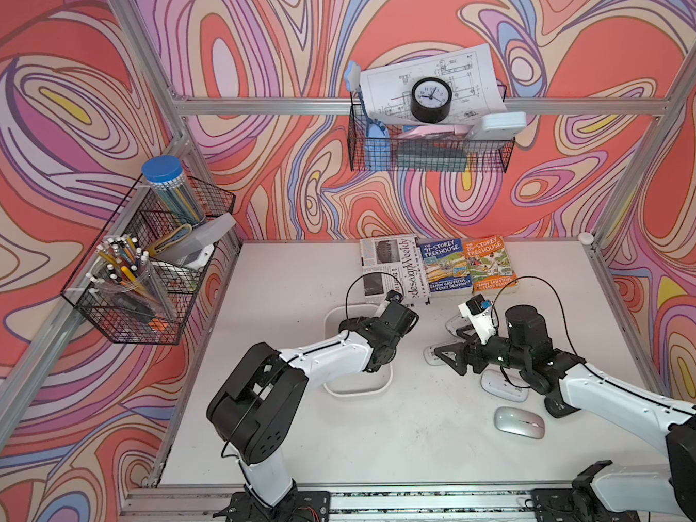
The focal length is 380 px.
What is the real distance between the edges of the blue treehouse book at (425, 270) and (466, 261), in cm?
12.6
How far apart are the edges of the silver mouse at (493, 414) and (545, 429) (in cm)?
11.4
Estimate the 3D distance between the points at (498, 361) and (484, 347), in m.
0.037
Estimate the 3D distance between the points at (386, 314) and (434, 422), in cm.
30.8
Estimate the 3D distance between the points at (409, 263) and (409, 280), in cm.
6.3
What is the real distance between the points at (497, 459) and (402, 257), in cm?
58.5
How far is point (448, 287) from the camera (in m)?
1.075
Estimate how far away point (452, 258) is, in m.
1.147
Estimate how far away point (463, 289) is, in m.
1.068
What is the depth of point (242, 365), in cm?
50.0
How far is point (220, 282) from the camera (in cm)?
117.3
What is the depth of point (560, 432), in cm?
85.6
